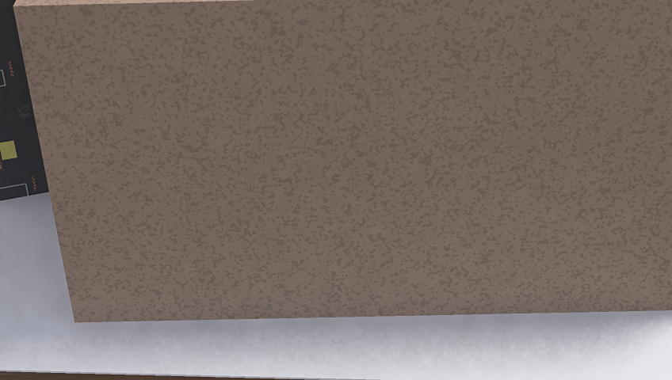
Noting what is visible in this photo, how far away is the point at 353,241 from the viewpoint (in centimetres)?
72.2

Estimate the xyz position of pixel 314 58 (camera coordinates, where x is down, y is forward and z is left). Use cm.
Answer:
(-7.2, 65.3, 1.2)

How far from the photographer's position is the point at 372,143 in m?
0.68

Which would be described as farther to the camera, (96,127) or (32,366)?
(32,366)

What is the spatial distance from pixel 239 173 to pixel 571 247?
8.14 inches

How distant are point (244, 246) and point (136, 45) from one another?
5.75 inches

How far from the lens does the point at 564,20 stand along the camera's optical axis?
640 mm

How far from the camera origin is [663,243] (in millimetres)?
722

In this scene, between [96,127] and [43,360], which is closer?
[96,127]

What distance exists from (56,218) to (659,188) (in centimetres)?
35.8

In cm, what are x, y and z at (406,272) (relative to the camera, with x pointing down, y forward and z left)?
(5.1, 73.5, -4.4)

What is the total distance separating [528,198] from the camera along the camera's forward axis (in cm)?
70.4

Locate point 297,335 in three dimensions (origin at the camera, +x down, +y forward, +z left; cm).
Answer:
(9.1, 74.2, 2.4)

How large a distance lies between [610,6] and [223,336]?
1.007 ft

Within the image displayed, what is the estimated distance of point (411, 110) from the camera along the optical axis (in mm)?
671

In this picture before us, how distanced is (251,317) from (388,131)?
16.1cm

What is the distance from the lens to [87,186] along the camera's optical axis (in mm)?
700

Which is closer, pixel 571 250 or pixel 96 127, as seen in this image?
pixel 96 127

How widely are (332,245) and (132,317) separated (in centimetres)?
13.9

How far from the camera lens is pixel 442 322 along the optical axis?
748 mm

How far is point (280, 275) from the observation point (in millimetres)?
737
